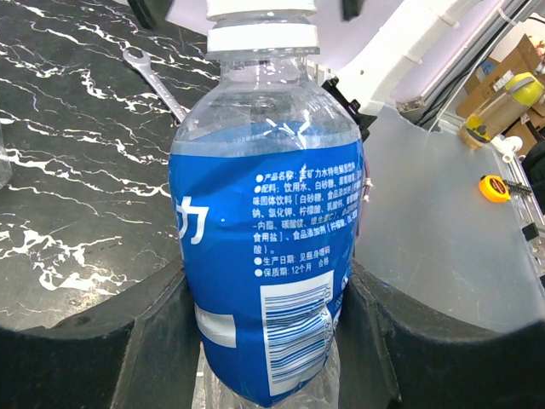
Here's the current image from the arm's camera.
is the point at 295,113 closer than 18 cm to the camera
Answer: Yes.
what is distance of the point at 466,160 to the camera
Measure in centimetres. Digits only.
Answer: 80.0
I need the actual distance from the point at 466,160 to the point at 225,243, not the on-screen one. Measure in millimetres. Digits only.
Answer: 840
